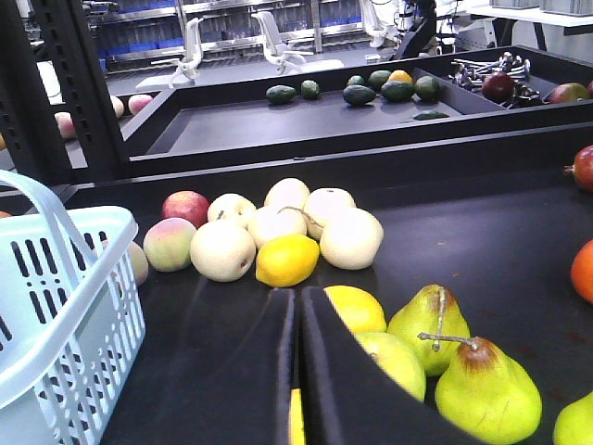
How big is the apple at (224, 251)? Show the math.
Actual size ≈ 8.4 cm
Edge pixels: (195, 234), (249, 267)
Size in pixels = sqrt((249 - 195)^2 + (267 - 234)^2) = 63 px
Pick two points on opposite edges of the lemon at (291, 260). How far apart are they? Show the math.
Actual size ≈ 7.9 cm
Edge pixels: (256, 260), (317, 260)
Size in pixels = 317 - 256 = 61 px
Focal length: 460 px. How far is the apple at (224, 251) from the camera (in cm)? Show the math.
Depth = focal length * actual size / size in pixels = 460 * 8.4 / 63 = 61.3 cm
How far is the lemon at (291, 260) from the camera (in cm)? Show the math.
Depth = focal length * actual size / size in pixels = 460 * 7.9 / 61 = 59.6 cm
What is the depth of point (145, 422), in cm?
43.4
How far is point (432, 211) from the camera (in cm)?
73.4
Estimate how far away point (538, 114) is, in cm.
89.3
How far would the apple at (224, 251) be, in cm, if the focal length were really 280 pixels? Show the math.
Depth = focal length * actual size / size in pixels = 280 * 8.4 / 63 = 37.3 cm
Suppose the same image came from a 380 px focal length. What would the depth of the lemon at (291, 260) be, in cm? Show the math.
Depth = focal length * actual size / size in pixels = 380 * 7.9 / 61 = 49.2 cm
